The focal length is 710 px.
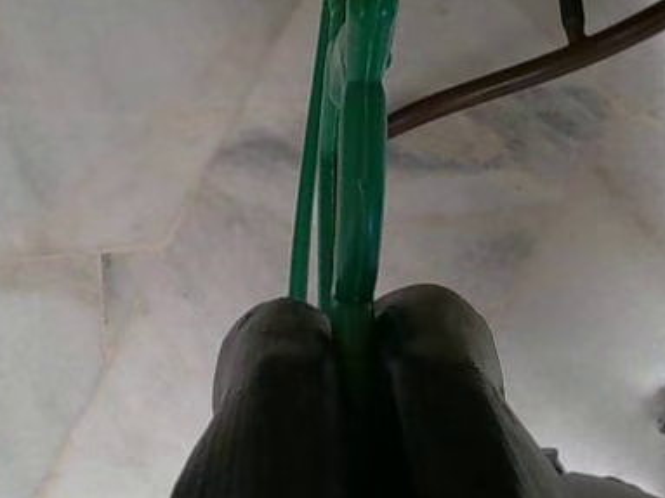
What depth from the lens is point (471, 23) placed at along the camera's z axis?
0.687 meters

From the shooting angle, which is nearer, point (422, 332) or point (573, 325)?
point (422, 332)

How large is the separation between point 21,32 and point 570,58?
1.755ft

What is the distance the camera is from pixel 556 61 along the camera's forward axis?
1.803 feet

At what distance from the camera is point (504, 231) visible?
26.09 inches

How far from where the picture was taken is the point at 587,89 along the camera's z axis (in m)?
0.679

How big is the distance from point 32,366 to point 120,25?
35.5 centimetres

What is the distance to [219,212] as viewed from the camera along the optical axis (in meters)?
0.684

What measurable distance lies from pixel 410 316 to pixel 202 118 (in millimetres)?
647

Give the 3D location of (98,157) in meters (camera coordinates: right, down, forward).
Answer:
(-0.234, -0.091, 0.698)

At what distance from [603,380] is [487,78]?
0.950 ft

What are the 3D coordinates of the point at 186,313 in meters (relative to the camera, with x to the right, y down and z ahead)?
(-0.141, 0.063, 0.673)

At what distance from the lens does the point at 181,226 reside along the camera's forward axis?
68.5cm

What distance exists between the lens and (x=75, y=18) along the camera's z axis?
2.361 ft

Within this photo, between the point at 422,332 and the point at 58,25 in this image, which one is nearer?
the point at 422,332

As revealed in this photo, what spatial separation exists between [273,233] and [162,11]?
0.256 m

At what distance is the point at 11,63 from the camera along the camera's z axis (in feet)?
2.353

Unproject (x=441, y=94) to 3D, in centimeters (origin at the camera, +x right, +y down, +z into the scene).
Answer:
(8.9, -12.6, 59.1)

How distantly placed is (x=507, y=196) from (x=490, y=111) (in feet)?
0.273

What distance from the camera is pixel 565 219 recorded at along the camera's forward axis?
0.663 metres

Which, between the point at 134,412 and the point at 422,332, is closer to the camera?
the point at 422,332
